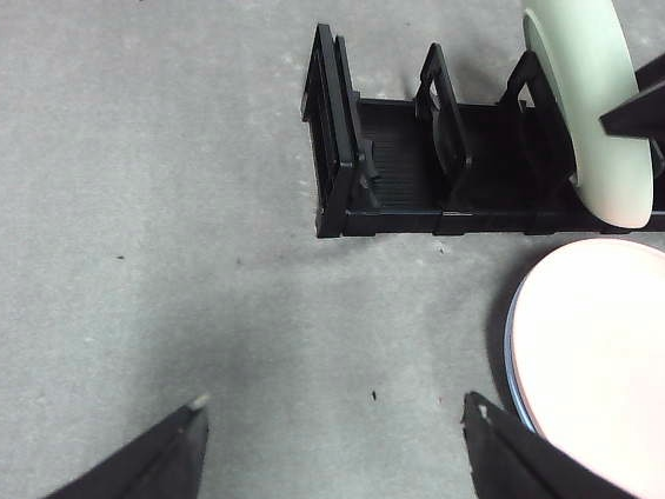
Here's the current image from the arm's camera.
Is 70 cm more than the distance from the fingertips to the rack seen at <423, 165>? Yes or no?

yes

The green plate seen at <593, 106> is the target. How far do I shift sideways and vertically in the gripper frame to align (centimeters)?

13.7 cm to the right / 5.9 cm up

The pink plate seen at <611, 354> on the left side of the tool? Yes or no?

no

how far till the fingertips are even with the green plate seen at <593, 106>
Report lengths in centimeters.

~20.0 cm

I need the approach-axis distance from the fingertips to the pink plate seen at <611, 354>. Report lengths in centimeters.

~22.6 cm

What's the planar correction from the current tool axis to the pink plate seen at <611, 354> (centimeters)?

18.9 cm to the right / 10.6 cm down

